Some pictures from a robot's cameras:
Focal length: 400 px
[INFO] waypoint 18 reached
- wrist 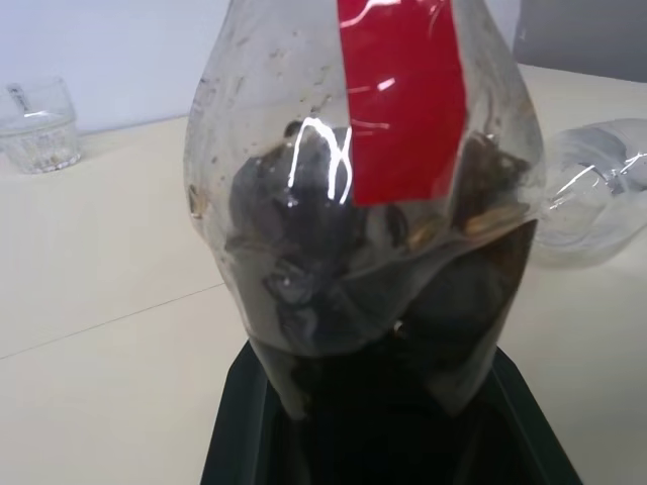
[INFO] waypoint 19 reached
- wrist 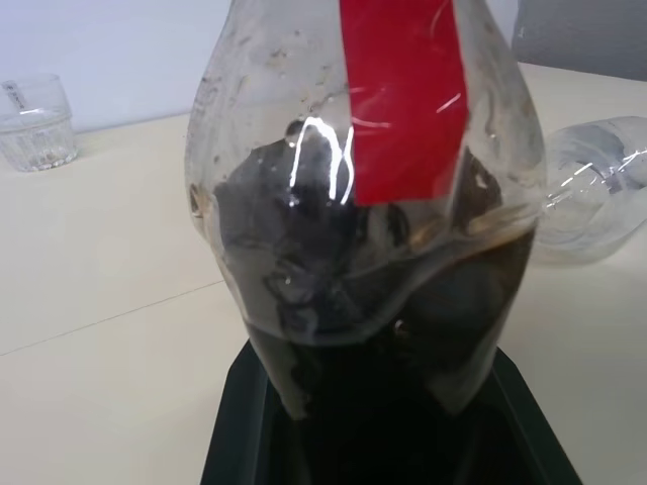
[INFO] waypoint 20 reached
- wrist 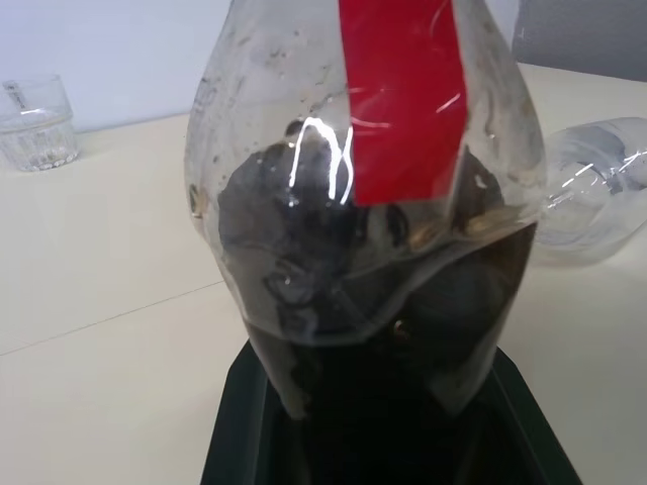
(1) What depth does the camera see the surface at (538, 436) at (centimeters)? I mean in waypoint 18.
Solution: 6.1 cm
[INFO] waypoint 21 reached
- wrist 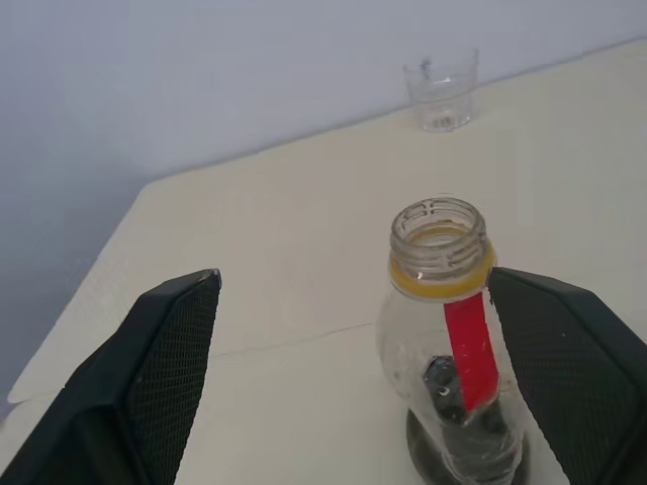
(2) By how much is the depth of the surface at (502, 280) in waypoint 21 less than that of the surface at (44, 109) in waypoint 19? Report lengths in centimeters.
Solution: 31.2 cm
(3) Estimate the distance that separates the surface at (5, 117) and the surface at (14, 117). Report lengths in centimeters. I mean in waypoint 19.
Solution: 0.8 cm
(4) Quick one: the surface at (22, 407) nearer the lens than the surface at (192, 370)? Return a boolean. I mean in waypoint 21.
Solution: false
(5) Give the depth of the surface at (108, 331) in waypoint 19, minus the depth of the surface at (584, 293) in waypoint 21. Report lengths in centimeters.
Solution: 12.8 cm
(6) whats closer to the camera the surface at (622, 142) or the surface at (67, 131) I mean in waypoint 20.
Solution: the surface at (622, 142)
